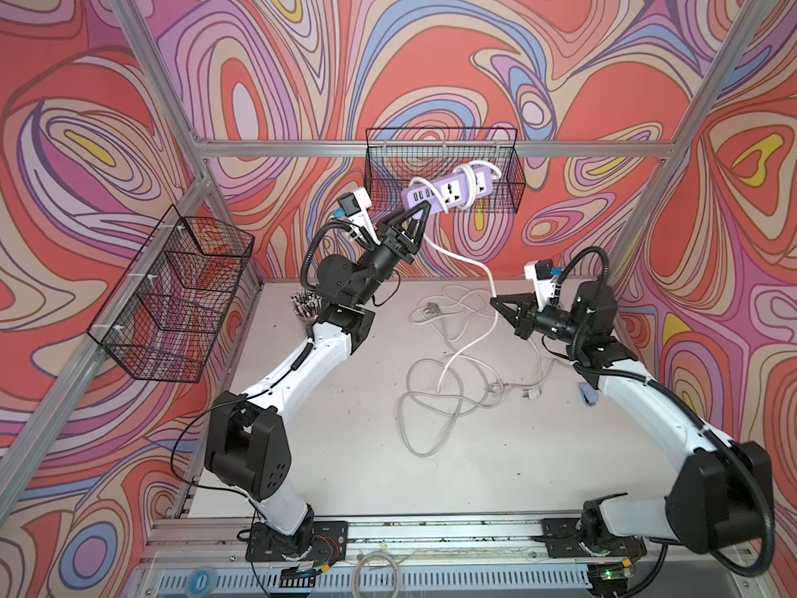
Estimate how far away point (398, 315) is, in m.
1.112
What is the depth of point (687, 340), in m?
0.895
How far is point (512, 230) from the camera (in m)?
1.126
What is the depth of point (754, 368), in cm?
71.4
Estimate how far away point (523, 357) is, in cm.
102.6
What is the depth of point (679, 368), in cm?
92.3
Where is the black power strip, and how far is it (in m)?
(456, 368), 1.012 m
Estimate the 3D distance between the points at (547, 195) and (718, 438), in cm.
75.6
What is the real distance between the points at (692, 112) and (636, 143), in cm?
11.7
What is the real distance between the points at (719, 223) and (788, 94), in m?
0.240
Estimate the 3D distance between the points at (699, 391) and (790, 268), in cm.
33.7
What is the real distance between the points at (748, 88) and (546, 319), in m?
0.631
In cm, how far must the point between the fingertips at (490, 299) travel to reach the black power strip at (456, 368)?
31.3
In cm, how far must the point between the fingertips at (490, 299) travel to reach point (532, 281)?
10.9
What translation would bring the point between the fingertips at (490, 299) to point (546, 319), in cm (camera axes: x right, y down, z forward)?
9.0, 4.1, -7.4
